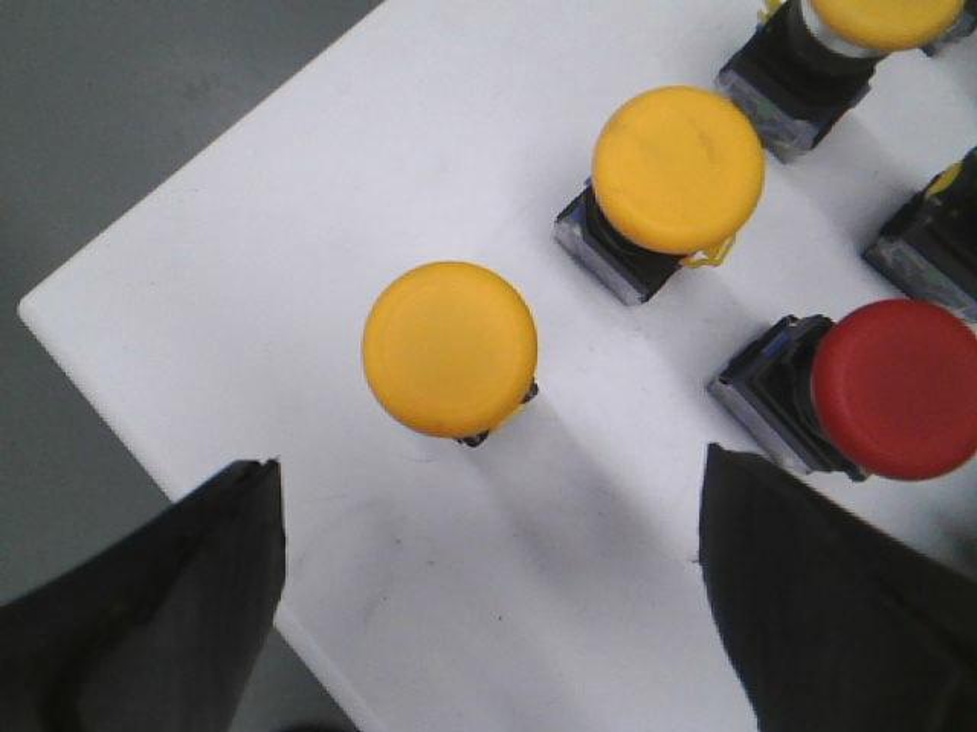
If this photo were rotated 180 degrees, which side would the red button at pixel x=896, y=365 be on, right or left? Left.
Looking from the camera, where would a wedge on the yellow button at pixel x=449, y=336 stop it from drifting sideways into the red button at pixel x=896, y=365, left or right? Right.
